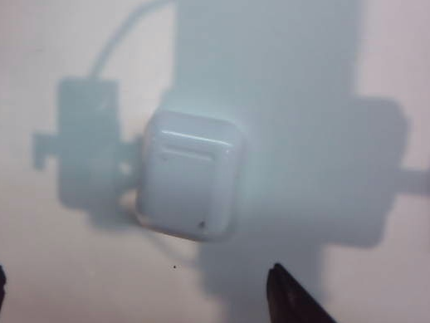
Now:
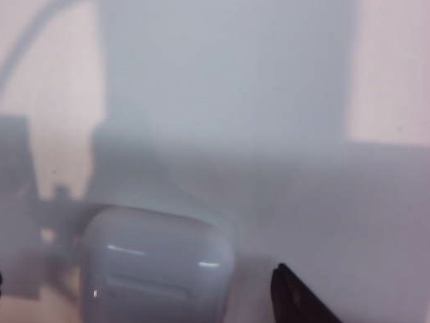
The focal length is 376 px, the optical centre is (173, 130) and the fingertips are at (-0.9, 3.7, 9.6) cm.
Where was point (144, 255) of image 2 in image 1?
[186, 136]
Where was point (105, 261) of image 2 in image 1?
[160, 139]
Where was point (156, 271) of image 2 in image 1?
[194, 142]
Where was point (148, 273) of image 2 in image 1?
[188, 144]
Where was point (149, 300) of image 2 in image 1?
[188, 162]
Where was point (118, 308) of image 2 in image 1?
[167, 168]
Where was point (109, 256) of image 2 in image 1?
[163, 136]
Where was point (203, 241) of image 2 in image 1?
[225, 131]
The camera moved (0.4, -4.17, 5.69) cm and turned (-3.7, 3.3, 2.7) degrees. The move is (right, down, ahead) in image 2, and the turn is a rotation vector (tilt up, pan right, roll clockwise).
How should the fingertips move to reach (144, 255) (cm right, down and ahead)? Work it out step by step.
Match in image 1: (186, 136)
Lens distortion: small
Corrected for the turn = (186, 136) rotated by (3.7, -3.3, -2.7) degrees = (164, 112)
Parallax in y = 112 − 255 = -143 px
Pixels from centre = 112 − 130 = -18 px
Depth = (focal length × move down − pixels from centre × move ahead) / parallax = (376 × (-4.17) − (-18) × 5.69) / (-143) = (-1567.92 − (-102.42)) / (-143) = -1465.5 / (-143) = 10.2 cm
Right of the camera = (x − centre x) × depth / focal length = (144 − 173) × 10.2 / 376 = -0.8 cm
Down from the camera = (y − centre y) × depth / focal length = (255 − 130) × 10.2 / 376 = 3.4 cm
Offset = (right, down, depth) − fingertips = (-0.8, 3.4, 10.2) − (-0.9, 3.7, 9.6) = (0.1, -0.3, 0.6) cm
Between the fingers? maybe
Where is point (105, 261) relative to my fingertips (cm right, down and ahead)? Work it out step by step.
Match in image 1: (160, 139)
Lens distortion: small
Corrected for the turn = (160, 139) rotated by (3.7, -3.3, -2.7) degrees = (138, 116)
Parallax in y = 116 − 261 = -145 px
Pixels from centre = 116 − 130 = -14 px
Depth = (focal length × move down − pixels from centre × move ahead) / parallax = (376 × (-4.17) − (-14) × 5.69) / (-145) = (-1567.92 − (-79.66)) / (-145) = -1488.26 / (-145) = 10.3 cm
Right of the camera = (x − centre x) × depth / focal length = (105 − 173) × 10.3 / 376 = -1.9 cm
Down from the camera = (y − centre y) × depth / focal length = (261 − 130) × 10.3 / 376 = 3.6 cm
Offset = (right, down, depth) − fingertips = (-1.9, 3.6, 10.3) − (-0.9, 3.7, 9.6) = (-1.0, -0.1, 0.7) cm
Between the fingers? maybe
